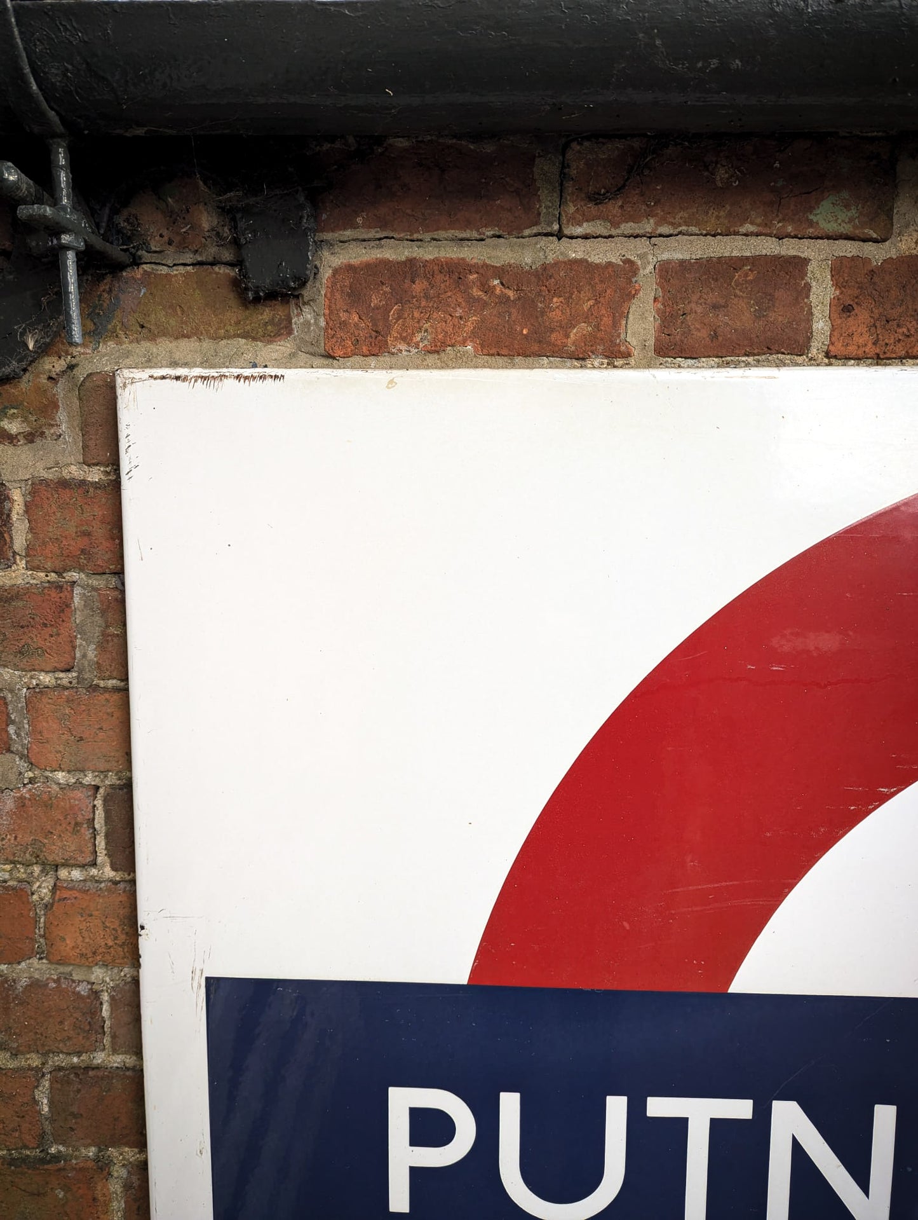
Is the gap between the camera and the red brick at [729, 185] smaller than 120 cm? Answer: Yes
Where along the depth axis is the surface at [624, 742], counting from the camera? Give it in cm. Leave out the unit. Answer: 60.8
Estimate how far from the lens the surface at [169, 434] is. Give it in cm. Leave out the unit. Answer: 60.4
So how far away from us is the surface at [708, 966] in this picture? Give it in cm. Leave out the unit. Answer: 61.8
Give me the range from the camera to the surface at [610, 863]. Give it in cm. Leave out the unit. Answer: 61.7
